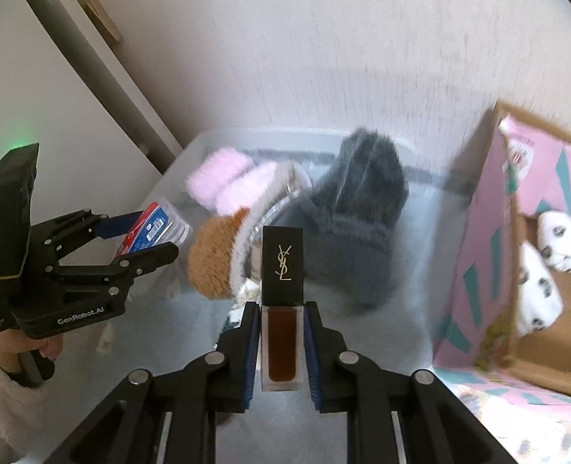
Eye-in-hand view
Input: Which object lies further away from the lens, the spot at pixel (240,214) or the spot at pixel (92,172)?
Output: The spot at pixel (92,172).
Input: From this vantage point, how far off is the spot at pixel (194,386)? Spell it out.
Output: Six centimetres.
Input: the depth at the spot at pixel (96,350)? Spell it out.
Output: Twenty-two centimetres.
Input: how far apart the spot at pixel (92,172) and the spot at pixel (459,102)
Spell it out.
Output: Thirty-five centimetres.
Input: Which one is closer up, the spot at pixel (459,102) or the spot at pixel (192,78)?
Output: The spot at pixel (459,102).
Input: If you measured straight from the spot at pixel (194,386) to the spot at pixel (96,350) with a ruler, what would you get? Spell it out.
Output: Twenty-eight centimetres.
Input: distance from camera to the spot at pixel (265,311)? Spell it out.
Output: Eleven centimetres.
